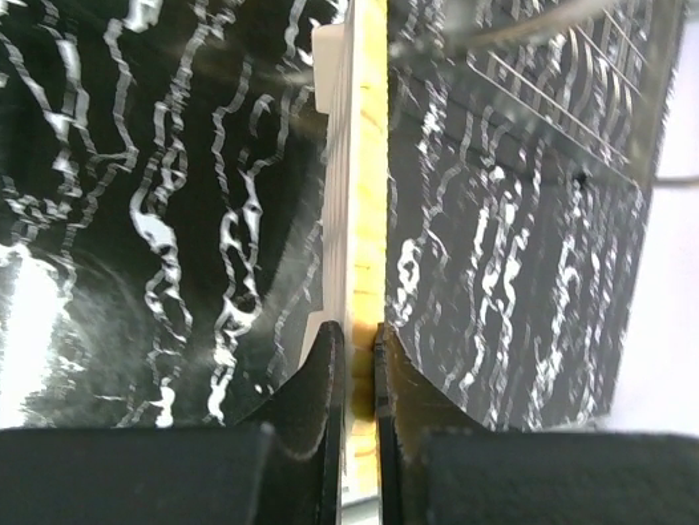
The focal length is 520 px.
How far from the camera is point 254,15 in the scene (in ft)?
1.02

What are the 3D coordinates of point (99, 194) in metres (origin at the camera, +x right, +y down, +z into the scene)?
(-0.128, -0.035, 0.269)

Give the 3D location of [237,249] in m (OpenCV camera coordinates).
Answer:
(-0.070, -0.008, 0.328)

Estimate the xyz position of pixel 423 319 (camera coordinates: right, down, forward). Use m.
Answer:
(0.066, 0.051, 0.463)

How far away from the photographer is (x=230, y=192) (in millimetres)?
318

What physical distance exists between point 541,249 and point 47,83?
507 mm

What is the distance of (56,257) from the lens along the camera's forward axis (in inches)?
10.26

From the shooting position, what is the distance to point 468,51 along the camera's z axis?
31.4 cm

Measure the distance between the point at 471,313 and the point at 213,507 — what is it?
49.3cm

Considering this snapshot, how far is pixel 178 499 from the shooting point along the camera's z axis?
0.04 metres

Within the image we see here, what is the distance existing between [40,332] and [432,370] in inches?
9.29

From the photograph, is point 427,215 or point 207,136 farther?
point 427,215

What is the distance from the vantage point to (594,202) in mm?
672

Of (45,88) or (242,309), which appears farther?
(242,309)

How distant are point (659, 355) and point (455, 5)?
2.186ft

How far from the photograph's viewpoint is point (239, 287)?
0.33m

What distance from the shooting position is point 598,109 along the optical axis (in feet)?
2.08

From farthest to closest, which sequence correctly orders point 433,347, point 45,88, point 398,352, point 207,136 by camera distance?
1. point 433,347
2. point 207,136
3. point 45,88
4. point 398,352

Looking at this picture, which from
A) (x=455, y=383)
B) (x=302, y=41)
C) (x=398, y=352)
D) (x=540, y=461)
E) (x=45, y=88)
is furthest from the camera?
(x=302, y=41)

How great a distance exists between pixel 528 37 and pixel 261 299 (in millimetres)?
227

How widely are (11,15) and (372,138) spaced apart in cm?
19.9

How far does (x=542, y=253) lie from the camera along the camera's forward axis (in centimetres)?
59.5

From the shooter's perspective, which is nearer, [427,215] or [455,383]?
[455,383]
